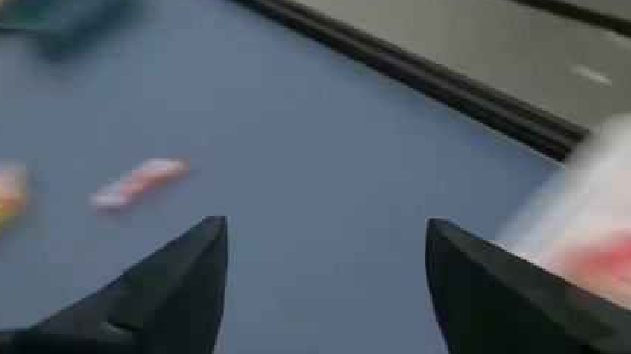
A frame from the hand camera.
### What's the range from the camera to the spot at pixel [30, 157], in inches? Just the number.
17.2

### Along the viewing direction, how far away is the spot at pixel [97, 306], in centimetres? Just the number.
6.4

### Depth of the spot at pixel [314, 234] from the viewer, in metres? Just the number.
0.338

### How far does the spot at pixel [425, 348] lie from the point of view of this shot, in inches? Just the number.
11.1

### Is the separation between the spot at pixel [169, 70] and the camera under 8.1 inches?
no

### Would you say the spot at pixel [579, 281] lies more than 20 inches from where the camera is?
no

